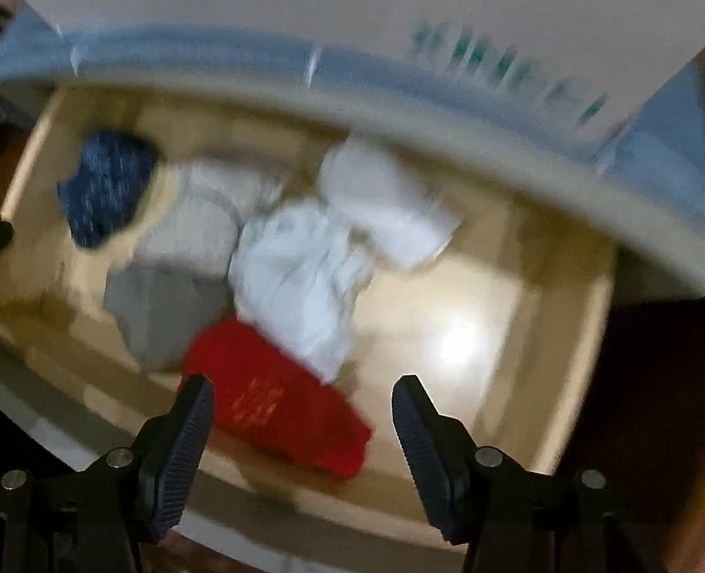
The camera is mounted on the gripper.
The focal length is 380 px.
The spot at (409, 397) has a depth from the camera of 101 mm.
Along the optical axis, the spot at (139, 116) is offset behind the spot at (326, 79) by 152 mm.
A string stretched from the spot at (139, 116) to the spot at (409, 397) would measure 314 mm.
